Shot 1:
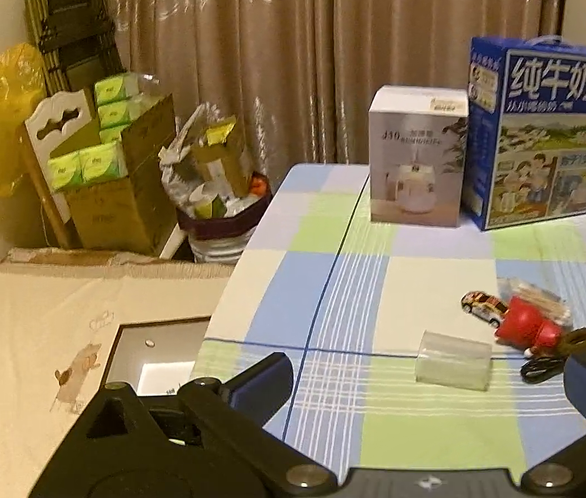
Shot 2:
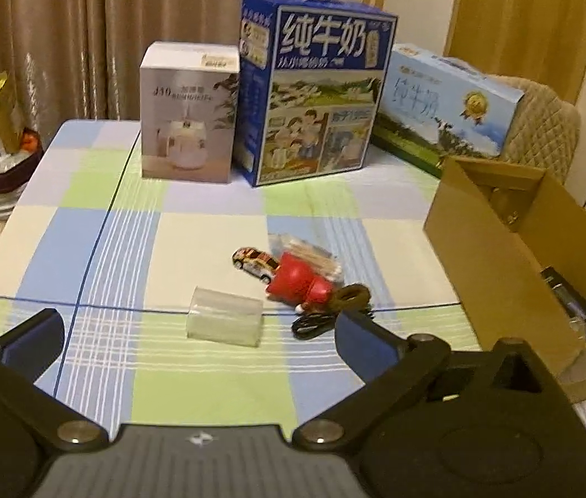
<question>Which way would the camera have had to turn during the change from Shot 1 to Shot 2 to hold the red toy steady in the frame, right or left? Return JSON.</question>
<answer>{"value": "left"}</answer>
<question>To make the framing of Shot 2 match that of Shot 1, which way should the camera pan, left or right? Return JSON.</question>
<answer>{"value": "left"}</answer>
